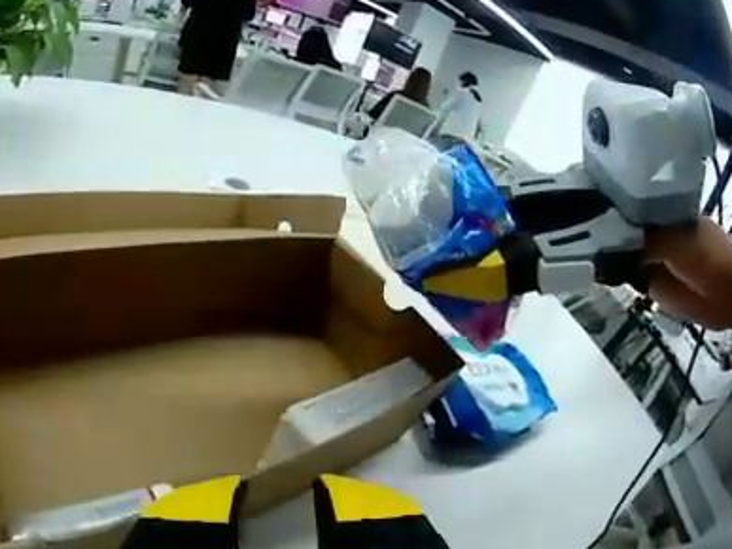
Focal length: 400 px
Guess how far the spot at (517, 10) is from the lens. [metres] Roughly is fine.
Maybe 4.26 m.
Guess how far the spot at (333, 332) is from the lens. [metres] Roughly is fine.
Maybe 0.34 m.
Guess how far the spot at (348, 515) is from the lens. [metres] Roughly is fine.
Maybe 0.08 m.
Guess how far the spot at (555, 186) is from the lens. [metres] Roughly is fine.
Maybe 0.24 m.
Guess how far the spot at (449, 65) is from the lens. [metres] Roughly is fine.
Maybe 6.18 m.
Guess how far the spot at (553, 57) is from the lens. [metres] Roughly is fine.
Maybe 4.90 m.
